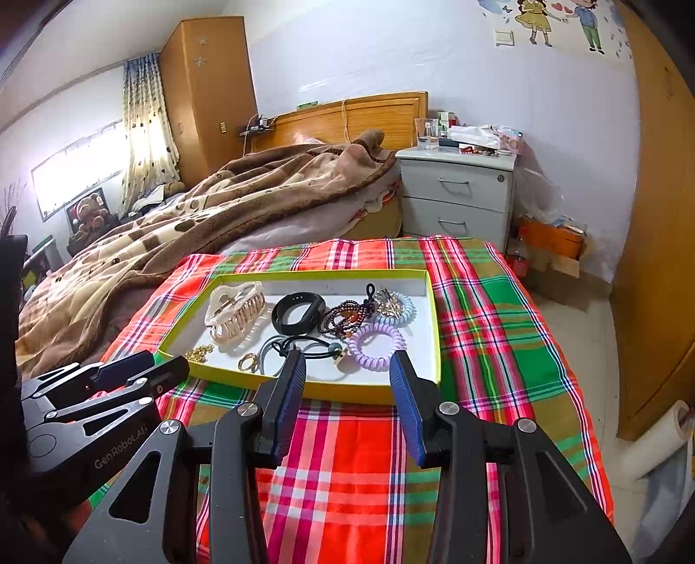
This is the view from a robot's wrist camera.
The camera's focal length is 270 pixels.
Out of the spot at x=264, y=429 and the spot at x=537, y=271, which is closer in?
The spot at x=264, y=429 is nearer.
Could you work out the distance between the spot at x=485, y=257 and the spot at x=264, y=429? [inches]
Straight line: 14.8 inches.
Is the spot at x=177, y=366 nearer to the point the photo was taken from than the spot at x=409, y=122? Answer yes or no.
yes
Is the distance from the camera to the spot at x=485, y=257 greater than the distance to the spot at x=264, y=452? Answer yes or no.
yes
Please estimate how far the spot at x=177, y=366 lies from the spot at x=537, y=271. [inches]
The distance is about 47.1 inches.
Please determine how far apart the spot at x=355, y=66 and the spot at x=264, y=452 are. [inches]
Estimated: 68.0 inches.
Need depth of the spot at x=355, y=66 from the camera. [inches]
44.8 inches from the camera.
